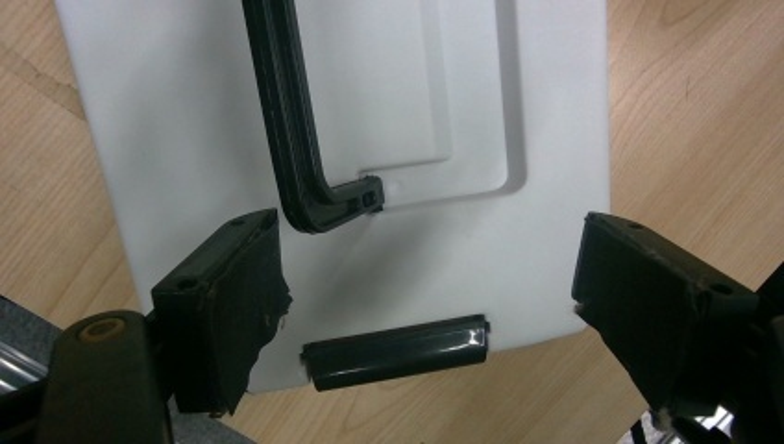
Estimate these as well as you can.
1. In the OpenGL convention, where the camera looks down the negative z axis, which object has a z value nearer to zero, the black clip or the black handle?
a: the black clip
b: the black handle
b
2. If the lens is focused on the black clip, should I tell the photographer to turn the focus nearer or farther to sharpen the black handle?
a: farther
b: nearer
b
